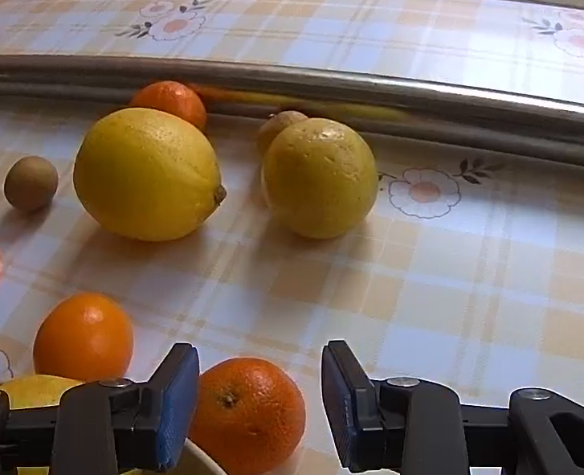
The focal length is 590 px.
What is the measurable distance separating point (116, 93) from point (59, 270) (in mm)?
114

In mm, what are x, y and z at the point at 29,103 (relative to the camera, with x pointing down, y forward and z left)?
(-85, 352, 168)

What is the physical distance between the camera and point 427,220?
24.5 cm

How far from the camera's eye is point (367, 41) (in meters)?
0.341

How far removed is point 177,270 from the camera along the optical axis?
0.246 metres

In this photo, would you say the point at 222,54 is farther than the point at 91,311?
Yes

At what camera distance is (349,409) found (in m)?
0.104

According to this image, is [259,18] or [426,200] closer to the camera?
[426,200]

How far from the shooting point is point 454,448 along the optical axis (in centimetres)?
7.8

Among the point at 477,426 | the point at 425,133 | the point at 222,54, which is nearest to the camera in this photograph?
the point at 477,426

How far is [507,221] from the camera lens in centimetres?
23.8

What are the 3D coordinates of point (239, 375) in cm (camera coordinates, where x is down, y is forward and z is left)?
(4.2, 17.7, 1.5)

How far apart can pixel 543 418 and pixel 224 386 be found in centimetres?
11.0

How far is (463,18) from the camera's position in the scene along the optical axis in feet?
1.148

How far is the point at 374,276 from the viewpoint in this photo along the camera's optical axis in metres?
0.231

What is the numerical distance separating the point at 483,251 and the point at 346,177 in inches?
2.47

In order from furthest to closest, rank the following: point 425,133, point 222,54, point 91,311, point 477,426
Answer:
1. point 222,54
2. point 425,133
3. point 91,311
4. point 477,426

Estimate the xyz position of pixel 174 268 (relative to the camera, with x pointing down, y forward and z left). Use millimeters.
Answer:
(13, 247, 49)

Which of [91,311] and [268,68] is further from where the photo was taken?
[268,68]

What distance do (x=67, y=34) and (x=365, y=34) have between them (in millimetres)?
223

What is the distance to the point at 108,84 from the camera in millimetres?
316

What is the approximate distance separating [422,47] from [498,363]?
0.203 m

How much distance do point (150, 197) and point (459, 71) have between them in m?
0.183
